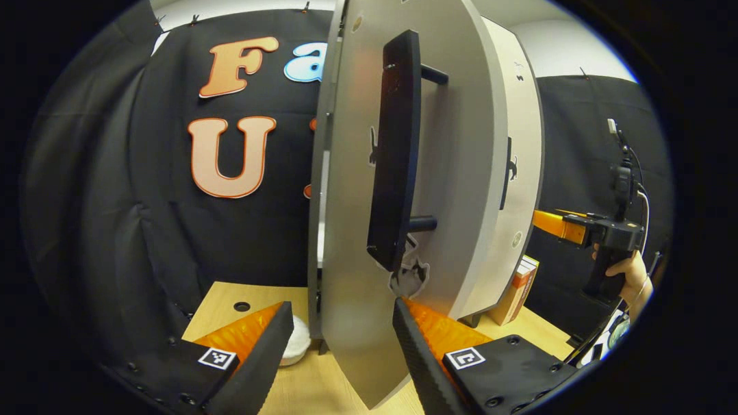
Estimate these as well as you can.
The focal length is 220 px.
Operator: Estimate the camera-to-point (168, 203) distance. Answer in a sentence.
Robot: The distance between the lens and point (168, 203) is 53.0 cm.
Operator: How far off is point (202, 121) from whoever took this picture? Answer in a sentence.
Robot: Looking through the camera, point (202, 121) is about 50.7 cm away.
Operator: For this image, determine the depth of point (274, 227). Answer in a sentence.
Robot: Relative to the camera, point (274, 227) sits at a depth of 67.7 cm.
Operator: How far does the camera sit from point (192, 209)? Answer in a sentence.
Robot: The range from the camera to point (192, 209) is 57.0 cm.
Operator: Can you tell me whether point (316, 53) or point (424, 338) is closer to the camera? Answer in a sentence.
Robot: Looking at point (316, 53) and point (424, 338), what sits nearer the lens is point (424, 338).
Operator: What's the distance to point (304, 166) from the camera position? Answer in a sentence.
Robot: From the lens, point (304, 166) is about 65.9 cm away.
